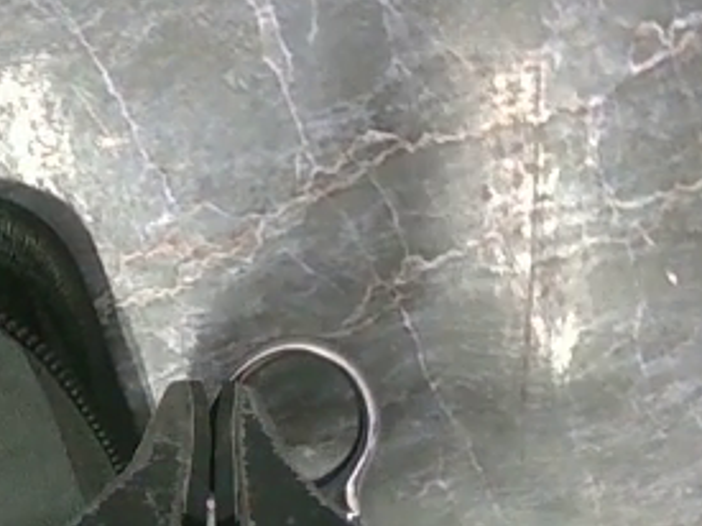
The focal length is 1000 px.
So how far away from us is point 345,279 in this picture in cm?
14.9 centimetres
Estimate the distance that separates point 345,279 and point 409,218. I need it in cm.
1.3 centimetres
Depth reading at point 14,468 in cm?
15.6 centimetres
I want to know how far point 284,256 is from the camera. I need it in cm.
14.8 centimetres
